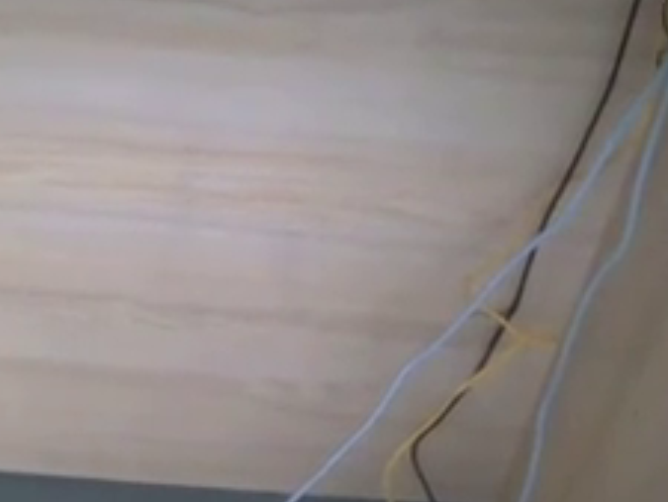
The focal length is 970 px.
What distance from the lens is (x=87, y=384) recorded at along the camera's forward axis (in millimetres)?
1193

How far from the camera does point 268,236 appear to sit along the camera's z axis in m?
1.051

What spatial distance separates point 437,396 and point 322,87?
43.6 cm

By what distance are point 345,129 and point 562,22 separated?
216 mm

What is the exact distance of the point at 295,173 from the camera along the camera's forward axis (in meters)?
1.002

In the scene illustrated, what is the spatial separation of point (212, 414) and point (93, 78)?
0.472m

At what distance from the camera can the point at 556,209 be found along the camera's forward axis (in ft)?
3.335

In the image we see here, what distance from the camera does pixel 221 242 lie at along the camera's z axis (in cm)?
105.6

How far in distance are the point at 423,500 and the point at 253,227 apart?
1.644 ft

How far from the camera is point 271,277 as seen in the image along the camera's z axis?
1.086 meters

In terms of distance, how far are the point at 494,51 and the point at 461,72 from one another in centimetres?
3.4

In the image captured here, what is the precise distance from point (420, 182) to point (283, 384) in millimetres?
328

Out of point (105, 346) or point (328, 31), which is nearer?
point (328, 31)

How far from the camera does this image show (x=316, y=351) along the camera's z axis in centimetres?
115.5

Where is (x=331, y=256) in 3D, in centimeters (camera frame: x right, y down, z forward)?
(-0.4, 1.0, 106.8)

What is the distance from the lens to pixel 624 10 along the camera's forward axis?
35.18 inches

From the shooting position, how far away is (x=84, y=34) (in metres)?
0.909

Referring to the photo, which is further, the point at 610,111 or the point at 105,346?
the point at 105,346

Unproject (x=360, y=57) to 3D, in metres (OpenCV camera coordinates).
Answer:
(0.023, -0.172, 0.927)

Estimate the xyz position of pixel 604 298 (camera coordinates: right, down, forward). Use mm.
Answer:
(273, 52, 1014)
